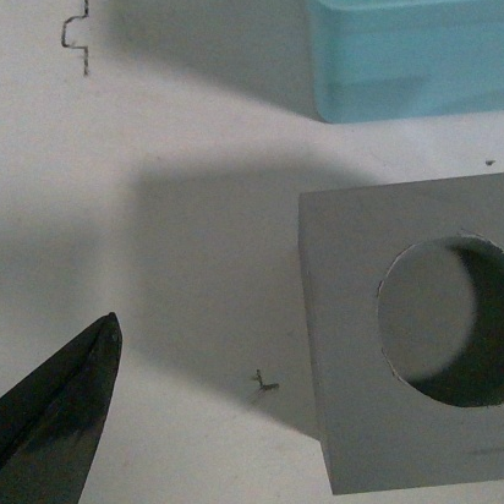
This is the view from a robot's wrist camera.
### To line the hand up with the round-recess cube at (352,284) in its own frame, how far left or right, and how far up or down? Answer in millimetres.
It's 18 mm right and 23 mm down.

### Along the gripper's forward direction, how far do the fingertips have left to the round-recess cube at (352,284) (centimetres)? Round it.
Estimated 4 cm.

